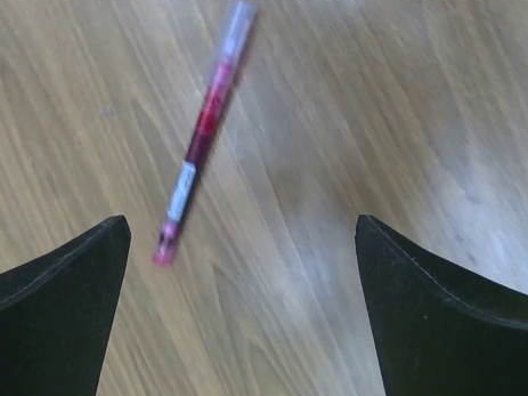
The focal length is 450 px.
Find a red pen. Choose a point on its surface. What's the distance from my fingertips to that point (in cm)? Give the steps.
Where the fingertips would meet: at (240, 227), depth ≈ 14.9 cm
Red pen: at (241, 11), depth ≈ 21.2 cm
Forward = object depth − fingertip depth = 21.2 − 14.9 = 6.3 cm
Right of the fingertips ≈ -0.2 cm
Down from the fingertips ≈ -9.3 cm
Total distance = √(forward² + right² + down²) = √(6.3² + (-0.2)² + (-9.3)²) = 11.2 cm
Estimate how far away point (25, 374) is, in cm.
8.3
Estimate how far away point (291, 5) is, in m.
0.21
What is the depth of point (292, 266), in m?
0.23
